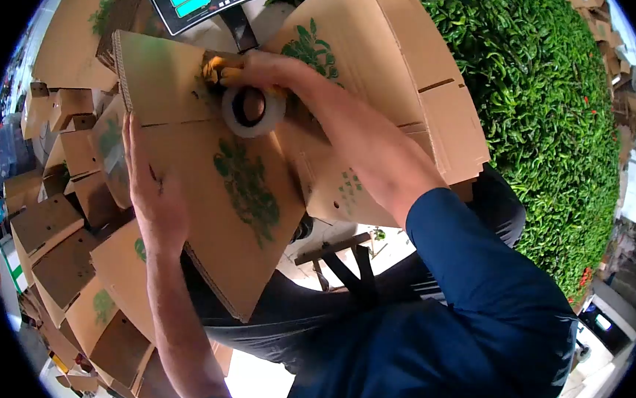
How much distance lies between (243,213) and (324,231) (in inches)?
17.06

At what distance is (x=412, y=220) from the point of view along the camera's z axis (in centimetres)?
24.0

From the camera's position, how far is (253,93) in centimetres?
38.9

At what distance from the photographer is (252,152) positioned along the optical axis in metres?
0.430

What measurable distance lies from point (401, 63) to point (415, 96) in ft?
0.168

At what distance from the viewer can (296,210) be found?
0.571 m

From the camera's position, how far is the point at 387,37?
24.3 centimetres

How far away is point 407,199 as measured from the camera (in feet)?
0.856

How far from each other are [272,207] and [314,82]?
10.29 inches

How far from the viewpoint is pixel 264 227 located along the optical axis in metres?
0.403

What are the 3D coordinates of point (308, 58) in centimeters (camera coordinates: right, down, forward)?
(-2.1, -25.9, 36.0)

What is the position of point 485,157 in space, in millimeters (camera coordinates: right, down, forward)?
(366, -90, 389)

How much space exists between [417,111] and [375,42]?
0.392ft

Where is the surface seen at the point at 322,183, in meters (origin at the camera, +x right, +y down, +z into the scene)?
(0.011, -0.036, 0.523)

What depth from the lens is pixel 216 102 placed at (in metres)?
0.353

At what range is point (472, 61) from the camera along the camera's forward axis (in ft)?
1.641
